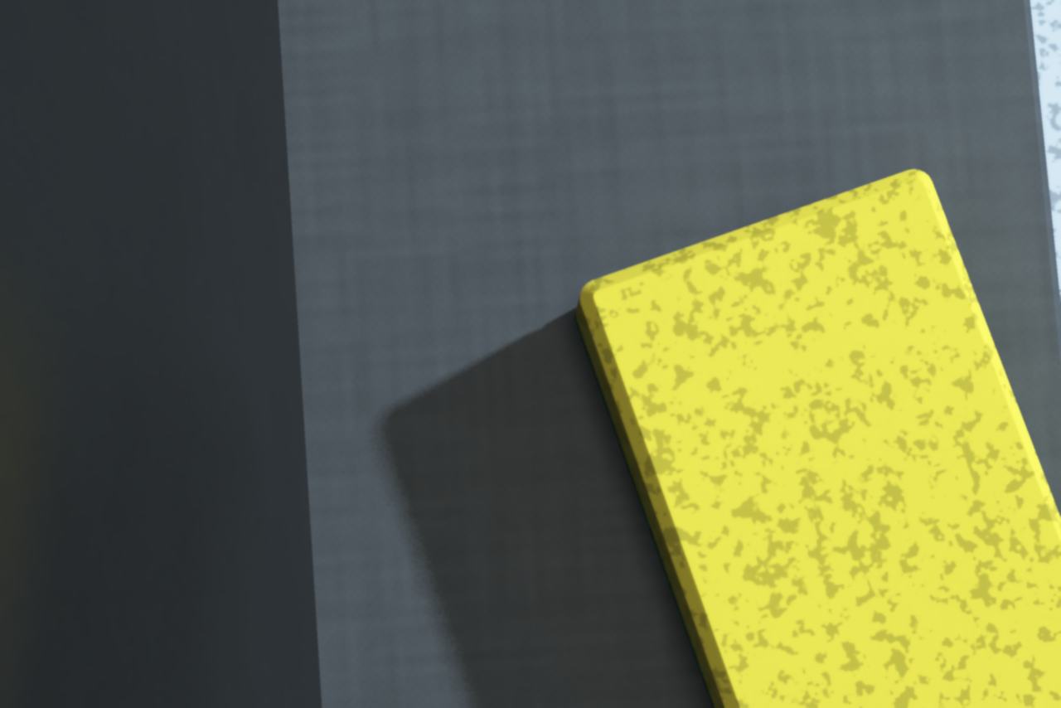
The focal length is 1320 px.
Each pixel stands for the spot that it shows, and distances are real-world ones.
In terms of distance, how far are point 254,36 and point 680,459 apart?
0.314 ft

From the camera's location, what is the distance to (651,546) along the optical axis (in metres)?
0.23

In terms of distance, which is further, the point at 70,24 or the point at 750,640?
the point at 750,640

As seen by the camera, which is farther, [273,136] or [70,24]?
[273,136]

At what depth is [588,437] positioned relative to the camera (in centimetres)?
23.0

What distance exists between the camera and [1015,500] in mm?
200

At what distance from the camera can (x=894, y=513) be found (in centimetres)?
19.9

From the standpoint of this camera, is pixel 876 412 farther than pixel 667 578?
No

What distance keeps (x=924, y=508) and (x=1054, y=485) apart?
0.04 m

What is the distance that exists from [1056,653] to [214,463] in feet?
0.42

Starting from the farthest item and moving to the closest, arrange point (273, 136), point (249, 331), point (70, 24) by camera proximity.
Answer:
point (273, 136), point (249, 331), point (70, 24)

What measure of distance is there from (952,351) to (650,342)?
0.152ft

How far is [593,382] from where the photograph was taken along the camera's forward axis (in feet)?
0.76

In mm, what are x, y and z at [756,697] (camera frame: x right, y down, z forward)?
(34, 51, 197)

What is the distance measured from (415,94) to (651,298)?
6.4cm

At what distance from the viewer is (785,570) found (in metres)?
0.20

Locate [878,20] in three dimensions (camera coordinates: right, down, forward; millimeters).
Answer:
(62, -60, 237)

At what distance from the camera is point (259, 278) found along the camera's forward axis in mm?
201

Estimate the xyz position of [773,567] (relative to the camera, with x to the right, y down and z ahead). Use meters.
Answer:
(0.037, 0.032, 0.199)

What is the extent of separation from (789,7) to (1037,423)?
0.09 m

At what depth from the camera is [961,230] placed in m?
0.23

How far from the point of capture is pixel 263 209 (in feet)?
0.68

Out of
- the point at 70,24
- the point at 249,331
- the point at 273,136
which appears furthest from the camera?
the point at 273,136
